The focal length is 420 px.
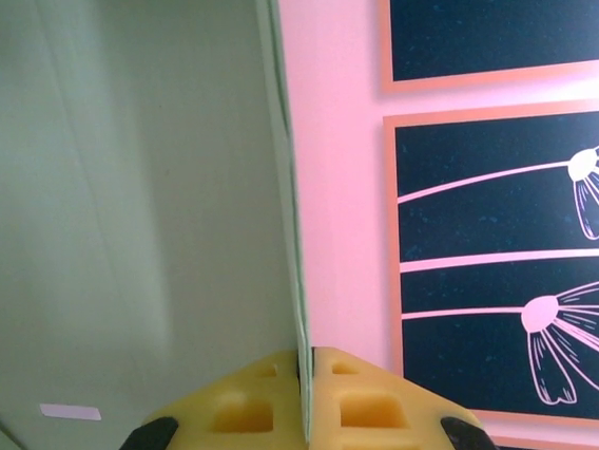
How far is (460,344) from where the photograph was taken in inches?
17.38

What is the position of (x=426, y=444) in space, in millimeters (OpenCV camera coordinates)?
(17, 30, 57)

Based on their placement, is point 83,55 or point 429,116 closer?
point 83,55

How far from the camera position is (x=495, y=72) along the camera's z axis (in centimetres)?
37.4

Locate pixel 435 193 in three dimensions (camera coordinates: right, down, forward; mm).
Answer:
(134, -31, 411)

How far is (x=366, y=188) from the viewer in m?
0.425

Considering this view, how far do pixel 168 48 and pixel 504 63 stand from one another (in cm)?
34.8

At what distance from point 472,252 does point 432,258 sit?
3.9 centimetres

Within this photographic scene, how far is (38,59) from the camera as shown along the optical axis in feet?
0.398

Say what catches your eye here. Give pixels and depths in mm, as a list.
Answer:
- floral wall panel (487, 15): 365 mm

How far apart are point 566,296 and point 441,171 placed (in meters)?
0.172

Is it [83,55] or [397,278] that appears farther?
[397,278]

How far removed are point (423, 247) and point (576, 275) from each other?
0.144 m

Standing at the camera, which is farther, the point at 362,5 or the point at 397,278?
the point at 397,278

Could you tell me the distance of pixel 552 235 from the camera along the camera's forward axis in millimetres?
395

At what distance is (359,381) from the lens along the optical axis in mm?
75

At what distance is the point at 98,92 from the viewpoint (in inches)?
4.89

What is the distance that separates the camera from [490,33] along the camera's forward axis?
0.368 meters
